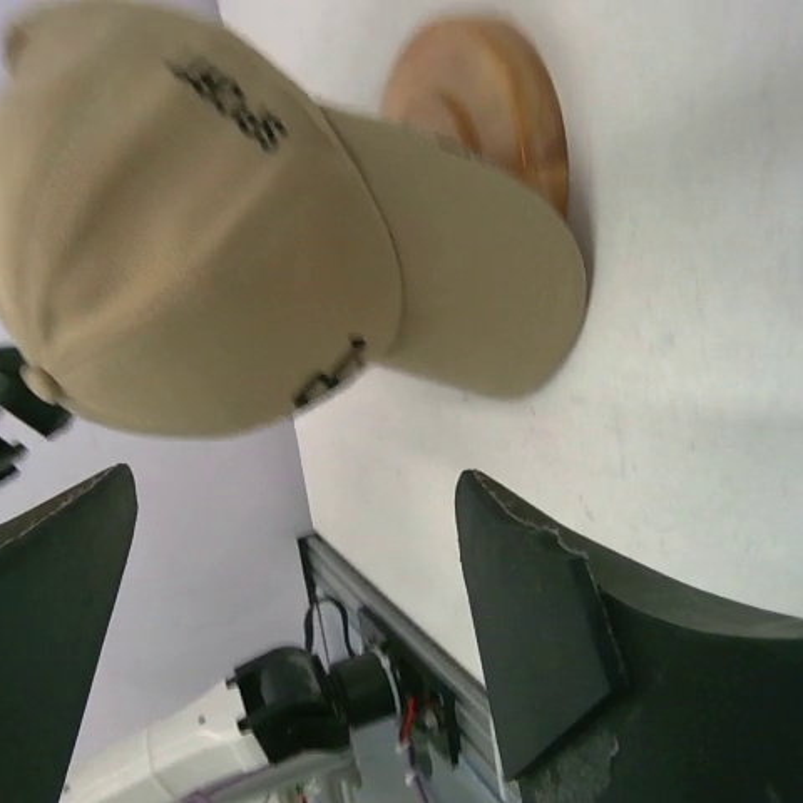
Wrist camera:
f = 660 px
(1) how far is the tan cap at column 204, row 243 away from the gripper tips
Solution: around 4 in
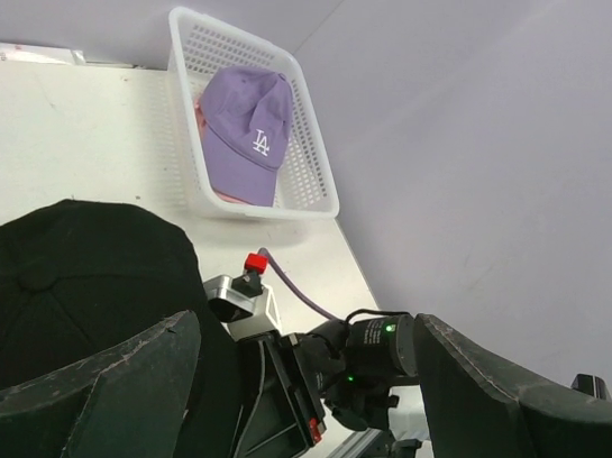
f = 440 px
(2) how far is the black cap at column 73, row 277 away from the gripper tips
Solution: around 6 in
